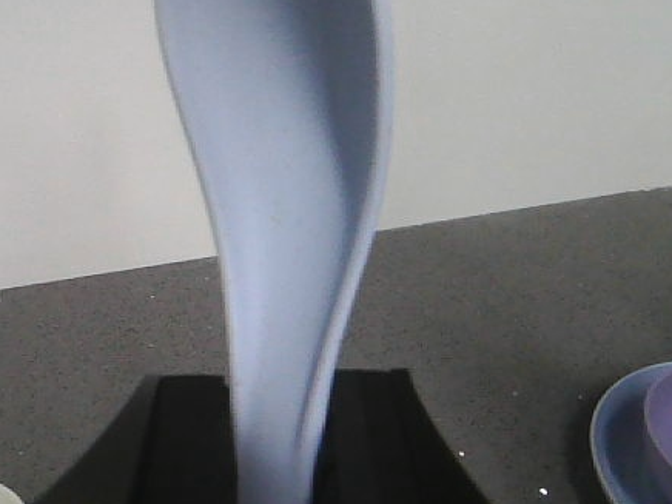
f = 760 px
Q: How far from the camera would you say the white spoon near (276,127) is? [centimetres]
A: It's roughly 10.9 cm from the lens.
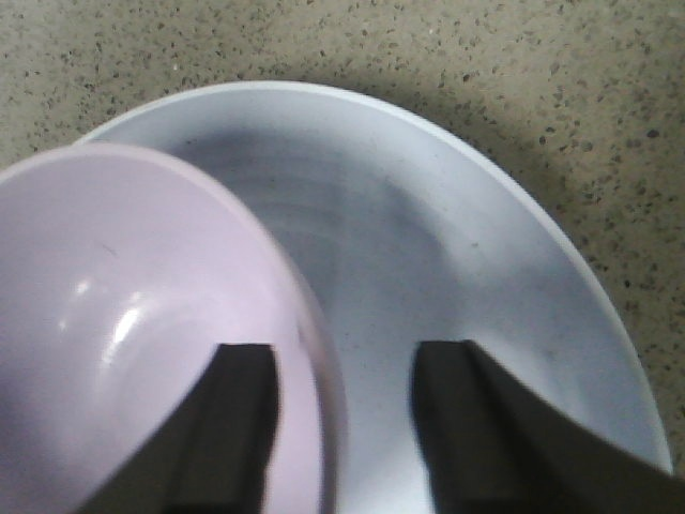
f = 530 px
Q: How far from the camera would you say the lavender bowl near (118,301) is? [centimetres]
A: It's roughly 16.0 cm from the lens.
